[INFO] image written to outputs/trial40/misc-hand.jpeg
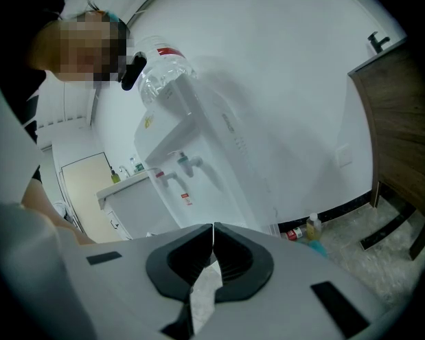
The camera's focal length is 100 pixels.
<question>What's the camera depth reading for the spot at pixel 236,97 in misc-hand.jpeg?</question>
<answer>42.6 centimeters</answer>
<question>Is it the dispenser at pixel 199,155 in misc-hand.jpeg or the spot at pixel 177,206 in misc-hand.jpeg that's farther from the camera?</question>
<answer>the spot at pixel 177,206 in misc-hand.jpeg</answer>
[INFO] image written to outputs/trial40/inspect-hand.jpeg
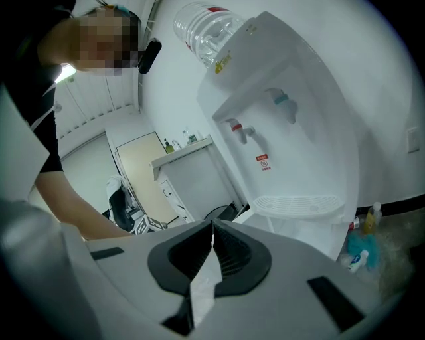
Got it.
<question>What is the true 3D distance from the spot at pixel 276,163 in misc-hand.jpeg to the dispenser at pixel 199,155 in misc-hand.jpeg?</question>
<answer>38.9 centimeters</answer>
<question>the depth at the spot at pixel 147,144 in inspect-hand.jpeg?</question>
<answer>177.4 centimeters</answer>
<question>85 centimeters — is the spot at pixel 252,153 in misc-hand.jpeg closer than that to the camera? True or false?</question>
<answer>true</answer>
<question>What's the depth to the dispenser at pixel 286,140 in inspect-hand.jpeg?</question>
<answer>18.2 centimeters</answer>
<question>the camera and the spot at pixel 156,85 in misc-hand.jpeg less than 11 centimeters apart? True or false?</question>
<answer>false</answer>
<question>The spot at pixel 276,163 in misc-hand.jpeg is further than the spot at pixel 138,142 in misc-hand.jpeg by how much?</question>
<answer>14.7 centimeters</answer>
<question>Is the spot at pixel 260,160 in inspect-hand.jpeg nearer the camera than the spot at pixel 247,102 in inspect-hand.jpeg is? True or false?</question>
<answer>false</answer>
